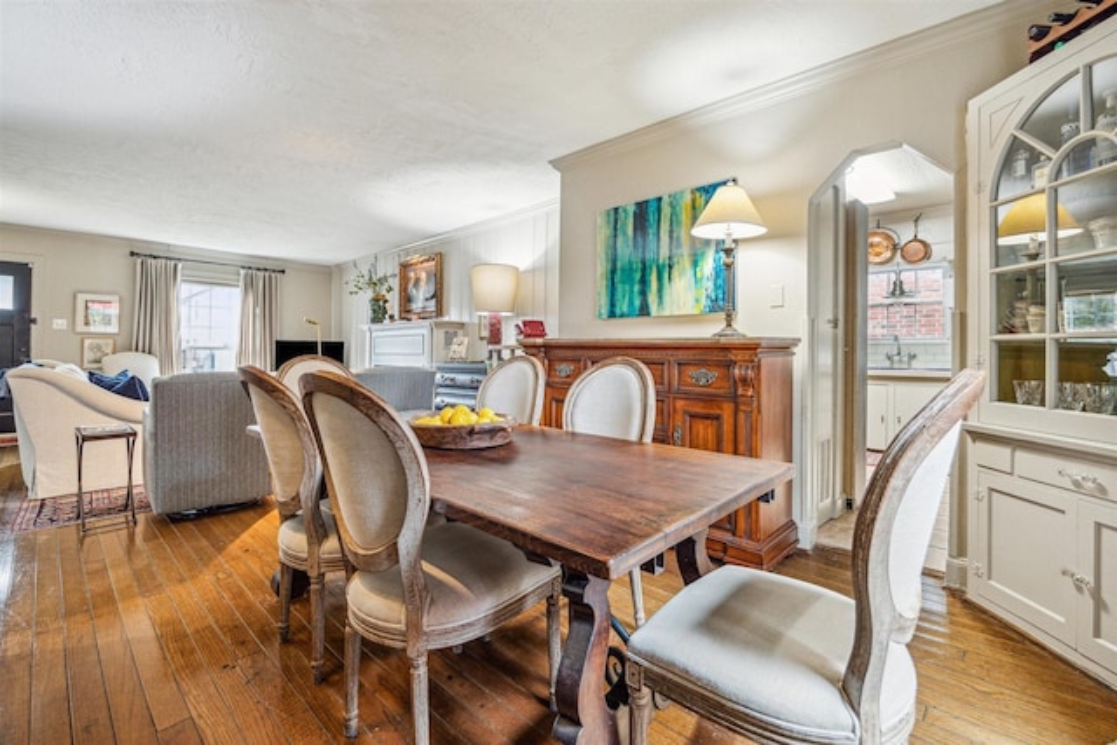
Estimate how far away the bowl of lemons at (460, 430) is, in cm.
167.8
